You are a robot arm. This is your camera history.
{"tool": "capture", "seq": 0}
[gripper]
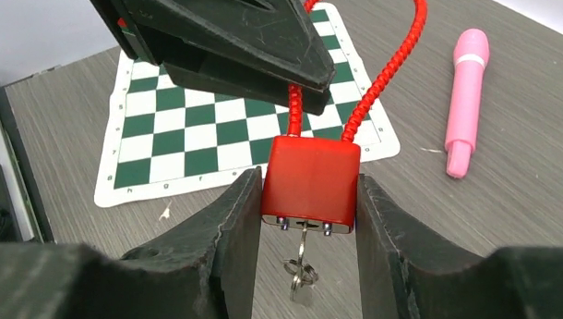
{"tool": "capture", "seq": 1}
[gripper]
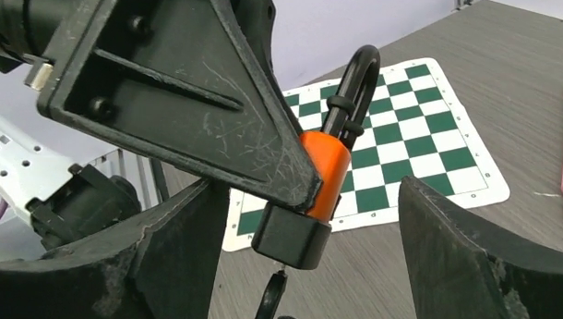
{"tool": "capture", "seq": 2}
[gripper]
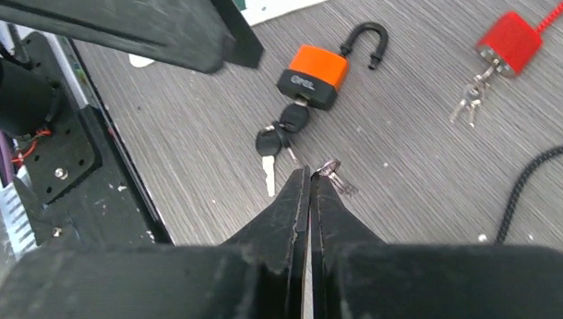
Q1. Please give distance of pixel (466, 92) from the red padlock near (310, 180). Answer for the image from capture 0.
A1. 38.1 cm.

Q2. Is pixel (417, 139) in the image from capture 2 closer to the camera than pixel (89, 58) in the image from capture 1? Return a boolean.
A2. False

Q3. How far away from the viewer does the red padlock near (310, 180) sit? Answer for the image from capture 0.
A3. 13.7 cm.

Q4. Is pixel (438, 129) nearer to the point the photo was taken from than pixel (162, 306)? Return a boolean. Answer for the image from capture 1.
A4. False

